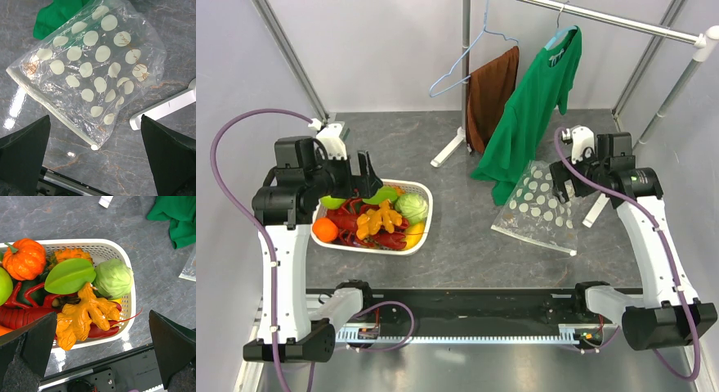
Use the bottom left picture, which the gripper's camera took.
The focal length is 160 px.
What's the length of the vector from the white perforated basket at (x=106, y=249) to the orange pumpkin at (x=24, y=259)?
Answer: Somewhere around 7.7 inches.
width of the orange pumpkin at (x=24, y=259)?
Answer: It's about 3.0 inches across.
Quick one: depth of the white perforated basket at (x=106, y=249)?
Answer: Looks like 15.8 inches.
